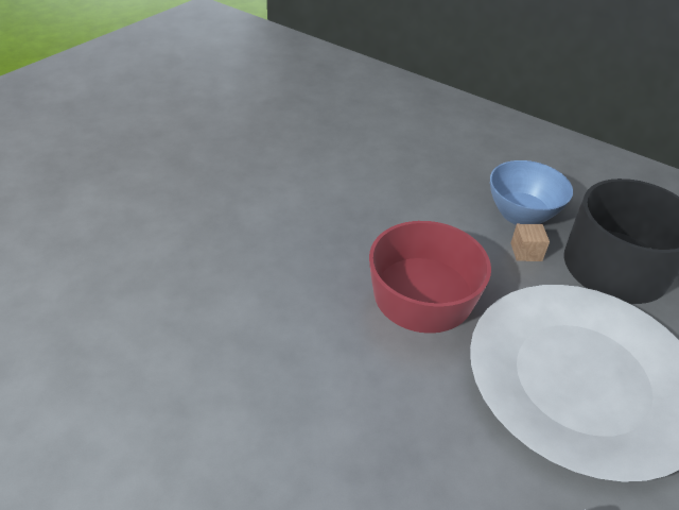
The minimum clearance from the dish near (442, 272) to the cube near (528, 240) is 6.8 cm.
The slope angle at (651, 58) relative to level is 90°.
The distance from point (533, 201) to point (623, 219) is 10.9 cm.
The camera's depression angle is 44°.
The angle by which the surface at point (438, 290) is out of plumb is 90°.
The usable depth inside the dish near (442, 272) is 4.8 cm.
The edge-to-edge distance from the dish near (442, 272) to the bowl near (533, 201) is 9.0 cm.
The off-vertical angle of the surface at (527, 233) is 90°.
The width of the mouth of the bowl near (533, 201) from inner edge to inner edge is 9.7 cm.
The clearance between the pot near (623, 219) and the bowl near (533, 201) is 1.9 cm.
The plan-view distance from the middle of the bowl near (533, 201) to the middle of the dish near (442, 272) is 20.4 cm.
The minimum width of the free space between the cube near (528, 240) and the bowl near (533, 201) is 1.1 cm.
